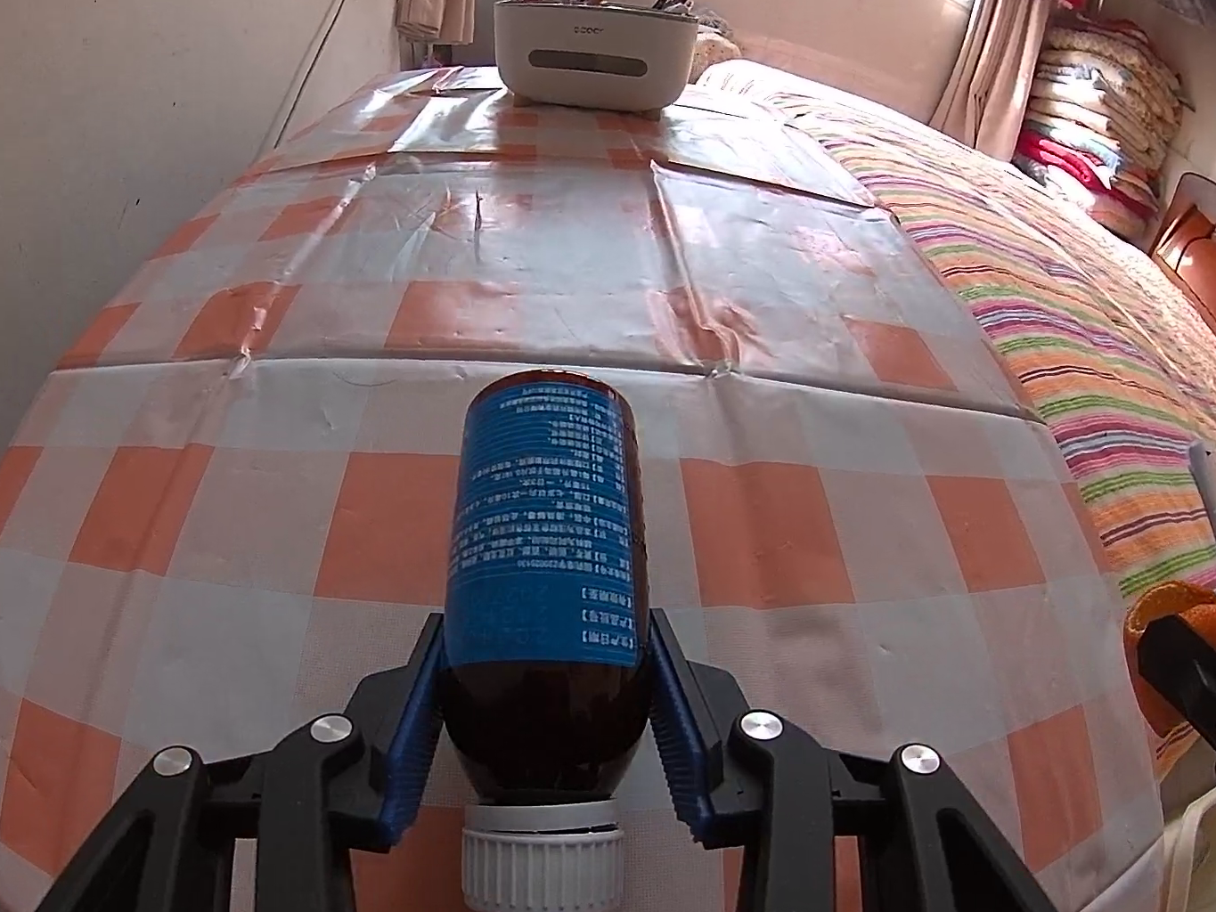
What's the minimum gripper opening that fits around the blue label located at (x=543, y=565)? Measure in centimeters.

3.5 centimeters

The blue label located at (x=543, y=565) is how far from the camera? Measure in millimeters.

97 millimeters

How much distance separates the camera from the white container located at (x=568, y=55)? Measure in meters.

0.402 meters

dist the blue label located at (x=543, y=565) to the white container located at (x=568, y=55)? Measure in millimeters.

523 millimeters

